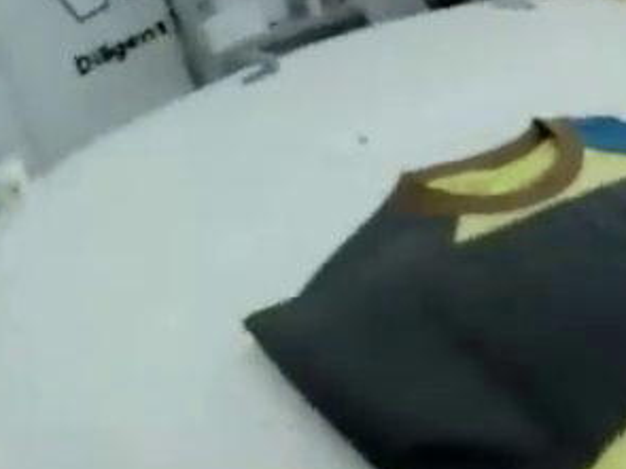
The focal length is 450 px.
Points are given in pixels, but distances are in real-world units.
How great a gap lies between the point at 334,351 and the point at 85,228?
35.8 centimetres

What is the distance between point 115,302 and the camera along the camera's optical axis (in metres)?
0.289

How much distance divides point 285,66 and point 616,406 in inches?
29.69

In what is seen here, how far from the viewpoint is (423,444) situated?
0.432 ft

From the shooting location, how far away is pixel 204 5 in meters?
1.962

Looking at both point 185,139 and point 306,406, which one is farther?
point 185,139

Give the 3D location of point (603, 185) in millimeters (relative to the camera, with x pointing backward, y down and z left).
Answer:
(-228, -34, -169)

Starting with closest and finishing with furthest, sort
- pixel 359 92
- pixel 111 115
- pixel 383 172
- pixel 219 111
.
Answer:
1. pixel 383 172
2. pixel 359 92
3. pixel 219 111
4. pixel 111 115

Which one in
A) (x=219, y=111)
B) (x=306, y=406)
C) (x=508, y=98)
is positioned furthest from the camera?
(x=219, y=111)

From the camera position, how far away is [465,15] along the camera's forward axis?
2.793 ft

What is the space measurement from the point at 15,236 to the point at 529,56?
2.332 feet

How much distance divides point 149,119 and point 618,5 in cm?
106.7

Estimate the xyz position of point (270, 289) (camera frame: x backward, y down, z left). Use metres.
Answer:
(-0.245, 0.029, 0.023)

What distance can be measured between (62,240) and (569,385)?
1.534 ft

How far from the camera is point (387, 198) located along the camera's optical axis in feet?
0.879

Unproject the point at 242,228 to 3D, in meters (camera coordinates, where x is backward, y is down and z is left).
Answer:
(-0.314, -0.005, 0.049)

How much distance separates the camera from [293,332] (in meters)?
0.195

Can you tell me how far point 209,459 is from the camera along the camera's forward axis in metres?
0.166

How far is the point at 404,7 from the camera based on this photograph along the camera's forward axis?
1.811 meters

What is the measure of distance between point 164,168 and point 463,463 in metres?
0.451

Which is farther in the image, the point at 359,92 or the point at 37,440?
the point at 359,92

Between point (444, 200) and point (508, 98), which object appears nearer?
point (444, 200)

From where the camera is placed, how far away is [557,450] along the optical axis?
0.385ft
